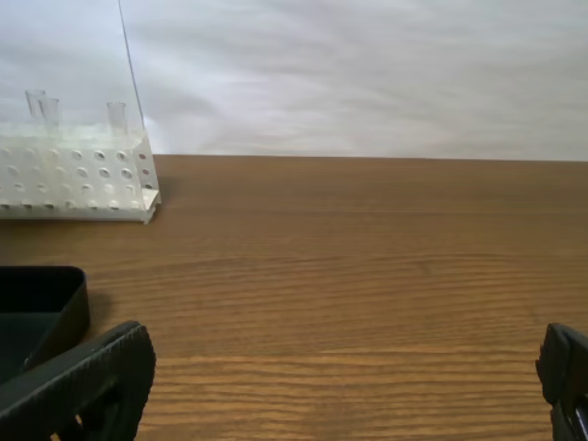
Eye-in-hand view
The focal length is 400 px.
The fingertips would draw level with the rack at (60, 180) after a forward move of 0.311 meters.
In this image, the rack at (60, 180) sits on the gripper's left.
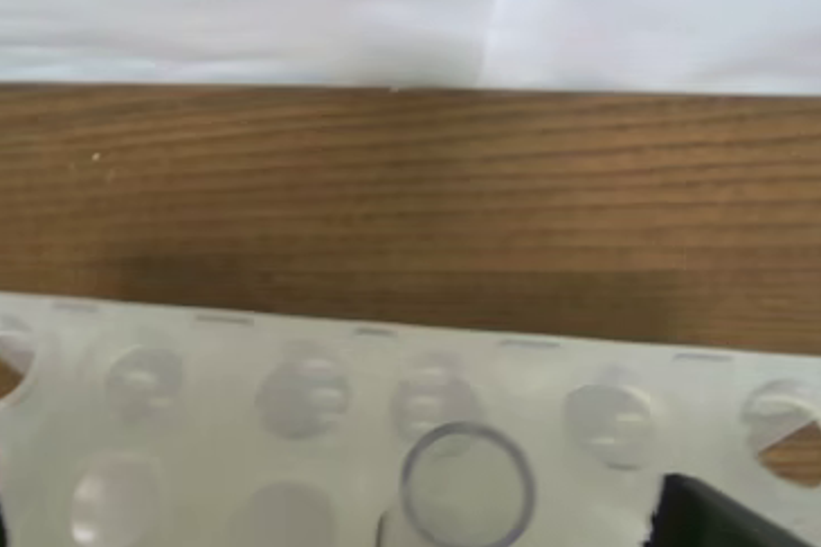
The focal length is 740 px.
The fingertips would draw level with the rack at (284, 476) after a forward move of 0.030 meters.
